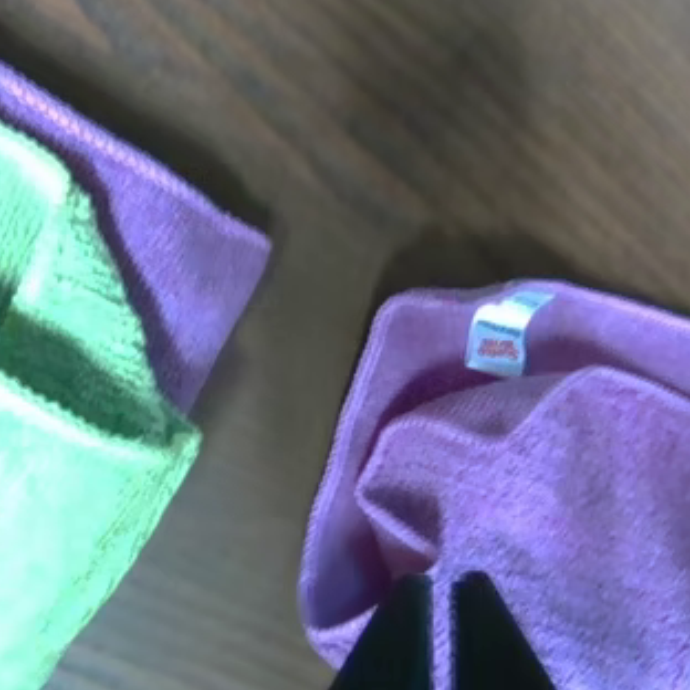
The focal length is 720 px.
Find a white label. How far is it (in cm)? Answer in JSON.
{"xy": [500, 317], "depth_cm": 24.5}
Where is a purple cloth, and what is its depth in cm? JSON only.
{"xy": [560, 478], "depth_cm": 25.1}
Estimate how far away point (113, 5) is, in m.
0.21
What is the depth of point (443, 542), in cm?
23.7
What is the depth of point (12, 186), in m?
0.15
